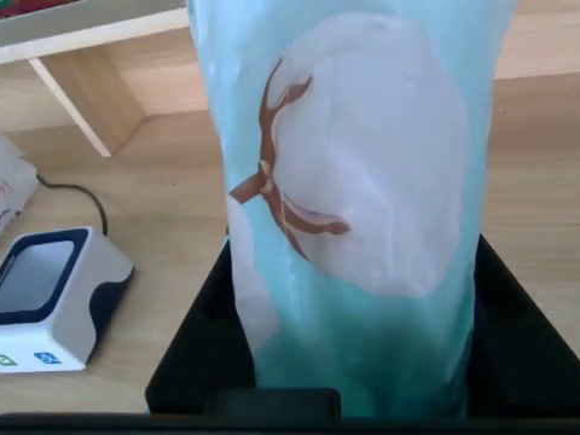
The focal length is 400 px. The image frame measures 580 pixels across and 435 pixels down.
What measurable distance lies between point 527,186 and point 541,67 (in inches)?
7.15

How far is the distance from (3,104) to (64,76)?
293 mm

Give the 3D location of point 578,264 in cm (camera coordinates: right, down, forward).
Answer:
(22.5, 3.6, 28.8)

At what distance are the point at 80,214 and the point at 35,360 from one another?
0.235 m

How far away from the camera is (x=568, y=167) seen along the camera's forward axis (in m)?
0.357

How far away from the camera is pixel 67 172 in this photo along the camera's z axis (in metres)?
0.637

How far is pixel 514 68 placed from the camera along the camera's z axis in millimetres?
446

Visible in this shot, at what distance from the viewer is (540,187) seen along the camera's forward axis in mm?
350

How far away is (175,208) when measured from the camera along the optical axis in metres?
0.487

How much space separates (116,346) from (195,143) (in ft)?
1.033

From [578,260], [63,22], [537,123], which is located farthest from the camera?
[63,22]

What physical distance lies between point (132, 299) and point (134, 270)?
0.128 ft

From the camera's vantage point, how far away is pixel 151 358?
0.345m

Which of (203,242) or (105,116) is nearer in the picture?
(203,242)

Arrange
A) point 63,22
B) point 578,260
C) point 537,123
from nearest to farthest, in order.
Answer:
point 578,260 < point 537,123 < point 63,22

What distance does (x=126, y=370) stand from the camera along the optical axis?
34.4 centimetres

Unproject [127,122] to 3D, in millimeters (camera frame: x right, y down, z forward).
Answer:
(-260, -153, 655)

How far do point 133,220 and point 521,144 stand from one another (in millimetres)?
452

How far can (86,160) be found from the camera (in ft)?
2.126

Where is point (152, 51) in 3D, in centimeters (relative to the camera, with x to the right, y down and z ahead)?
(-19.5, -23.8, 57.7)

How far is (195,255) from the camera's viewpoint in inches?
16.48

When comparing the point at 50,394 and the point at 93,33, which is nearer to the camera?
the point at 50,394

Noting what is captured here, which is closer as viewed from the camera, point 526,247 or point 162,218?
point 526,247
